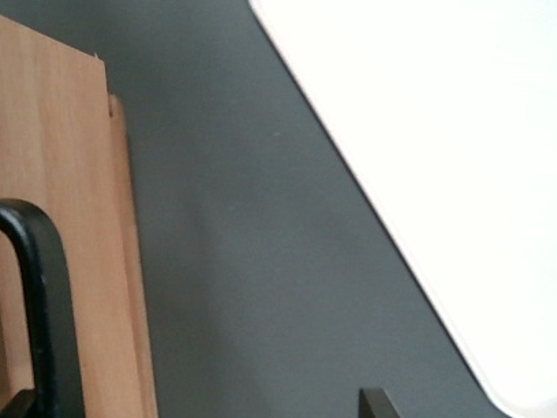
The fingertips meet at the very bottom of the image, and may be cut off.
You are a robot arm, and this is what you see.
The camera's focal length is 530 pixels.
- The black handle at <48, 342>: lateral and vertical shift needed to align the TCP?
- Left: 37 millimetres, then up: 24 millimetres
